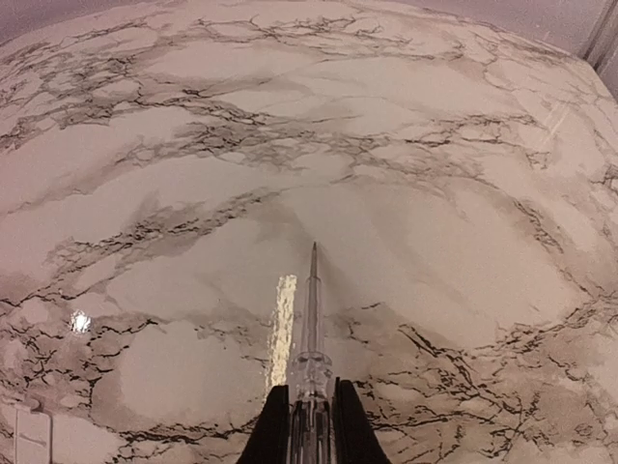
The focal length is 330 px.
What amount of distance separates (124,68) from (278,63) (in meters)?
0.131

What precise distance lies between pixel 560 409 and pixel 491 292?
7.1cm

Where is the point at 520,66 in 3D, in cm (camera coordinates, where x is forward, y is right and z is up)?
(24.5, 21.0, 15.6)

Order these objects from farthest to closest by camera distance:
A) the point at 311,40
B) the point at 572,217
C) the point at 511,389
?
the point at 311,40, the point at 572,217, the point at 511,389

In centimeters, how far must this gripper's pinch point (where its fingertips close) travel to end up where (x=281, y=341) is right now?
3.7

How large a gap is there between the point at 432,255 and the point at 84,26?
43.1 cm

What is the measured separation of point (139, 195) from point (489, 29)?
374mm

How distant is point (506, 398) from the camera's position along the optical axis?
11.3 centimetres

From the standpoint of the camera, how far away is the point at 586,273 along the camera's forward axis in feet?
0.465

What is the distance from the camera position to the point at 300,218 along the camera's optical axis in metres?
0.156

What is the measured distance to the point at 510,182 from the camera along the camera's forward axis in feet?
0.562

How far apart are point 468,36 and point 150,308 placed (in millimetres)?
349

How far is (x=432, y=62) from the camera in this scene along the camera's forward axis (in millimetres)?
230

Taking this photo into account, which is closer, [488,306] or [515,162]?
[488,306]

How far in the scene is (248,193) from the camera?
0.535ft

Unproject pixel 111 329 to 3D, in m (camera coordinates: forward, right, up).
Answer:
(0.127, -0.085, -0.044)

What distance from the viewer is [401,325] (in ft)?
0.432

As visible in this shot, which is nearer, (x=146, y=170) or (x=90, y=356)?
(x=90, y=356)

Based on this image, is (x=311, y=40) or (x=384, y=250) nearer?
(x=384, y=250)

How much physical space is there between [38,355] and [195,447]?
9.0 centimetres

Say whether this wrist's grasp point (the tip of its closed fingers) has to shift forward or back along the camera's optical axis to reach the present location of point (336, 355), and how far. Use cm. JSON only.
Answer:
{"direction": "forward", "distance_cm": 3.2}

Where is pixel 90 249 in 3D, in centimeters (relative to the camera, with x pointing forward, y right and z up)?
(14.6, -10.8, -1.0)

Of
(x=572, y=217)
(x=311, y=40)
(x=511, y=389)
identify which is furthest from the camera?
(x=311, y=40)

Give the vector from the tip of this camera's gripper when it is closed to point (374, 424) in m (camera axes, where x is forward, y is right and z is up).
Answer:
(0.018, 0.026, -0.024)

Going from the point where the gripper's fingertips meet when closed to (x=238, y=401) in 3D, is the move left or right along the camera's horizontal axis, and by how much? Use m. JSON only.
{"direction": "left", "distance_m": 0.026}

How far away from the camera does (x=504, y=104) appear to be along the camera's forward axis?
0.686ft

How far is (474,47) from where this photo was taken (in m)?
0.252
